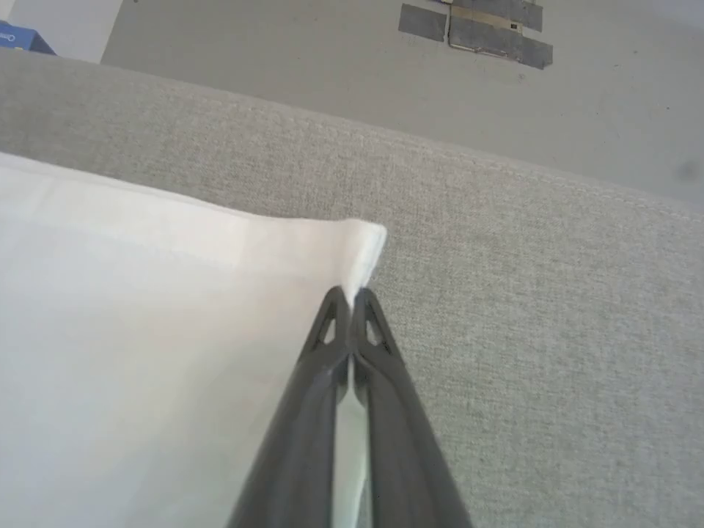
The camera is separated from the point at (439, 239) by 13.3 cm.
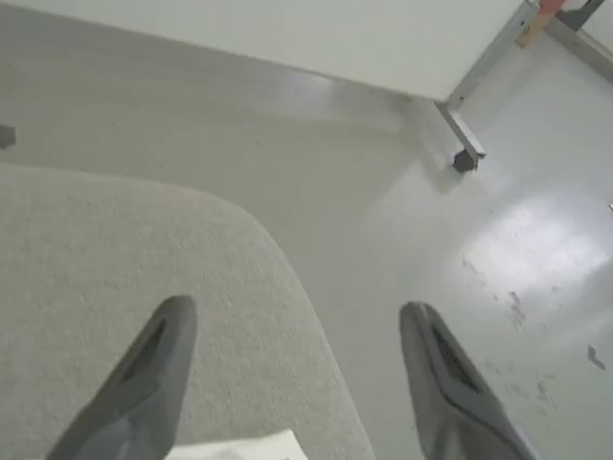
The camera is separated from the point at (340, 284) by 87.5 cm.
